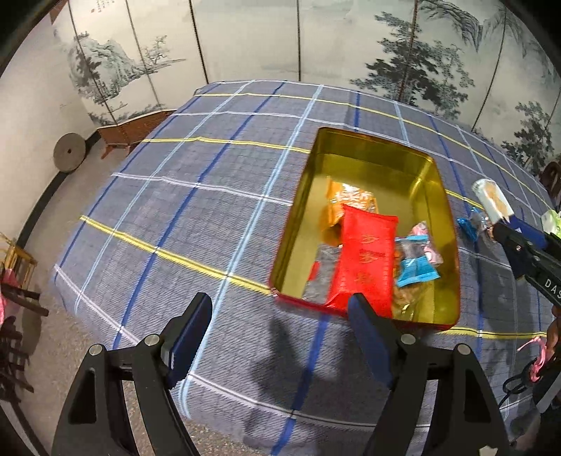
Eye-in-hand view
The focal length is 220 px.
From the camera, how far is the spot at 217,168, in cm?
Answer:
About 30.2 centimeters from the camera.
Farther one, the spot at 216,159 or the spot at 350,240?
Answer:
The spot at 216,159.
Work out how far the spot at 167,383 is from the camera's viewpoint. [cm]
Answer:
Depth: 5.7 centimeters.
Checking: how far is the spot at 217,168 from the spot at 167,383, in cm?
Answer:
Roughly 29.6 centimeters.
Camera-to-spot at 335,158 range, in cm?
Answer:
Its depth is about 30.0 centimeters.
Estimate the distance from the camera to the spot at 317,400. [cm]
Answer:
Its depth is about 14.9 centimeters.
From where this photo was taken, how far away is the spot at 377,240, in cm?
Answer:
Estimated at 18.0 centimeters.
